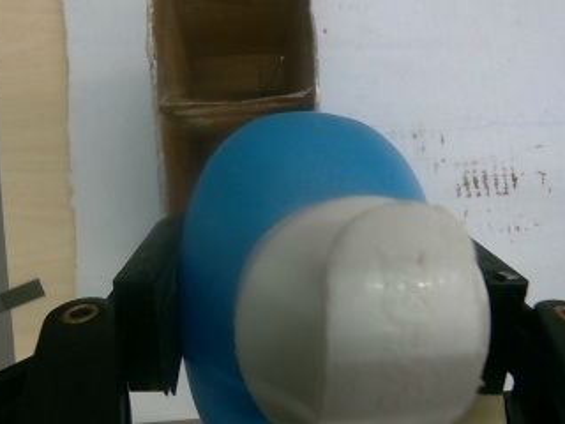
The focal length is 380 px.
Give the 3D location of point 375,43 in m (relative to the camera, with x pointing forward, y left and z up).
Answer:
(0.424, -0.101, 0.184)

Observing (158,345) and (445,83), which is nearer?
(158,345)

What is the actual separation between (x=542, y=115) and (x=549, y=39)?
0.280 ft

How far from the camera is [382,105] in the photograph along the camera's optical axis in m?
0.425

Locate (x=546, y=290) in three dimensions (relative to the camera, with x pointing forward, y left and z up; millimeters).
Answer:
(449, -300, -90)

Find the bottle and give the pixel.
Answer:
(276,202)

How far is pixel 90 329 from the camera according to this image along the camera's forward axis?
0.207ft

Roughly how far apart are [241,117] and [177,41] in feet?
0.282

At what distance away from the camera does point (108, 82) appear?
1.315ft

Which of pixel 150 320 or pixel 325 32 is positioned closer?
pixel 150 320

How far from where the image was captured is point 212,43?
368mm

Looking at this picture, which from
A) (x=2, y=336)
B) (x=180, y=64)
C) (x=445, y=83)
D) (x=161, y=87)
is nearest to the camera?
(x=161, y=87)

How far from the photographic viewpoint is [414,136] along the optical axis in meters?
0.430

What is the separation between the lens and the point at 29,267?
0.410 m

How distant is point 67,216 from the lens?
0.407 metres

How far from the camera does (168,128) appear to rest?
0.859 feet

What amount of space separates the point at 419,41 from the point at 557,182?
8.81 inches

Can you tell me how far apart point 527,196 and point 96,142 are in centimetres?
48.1
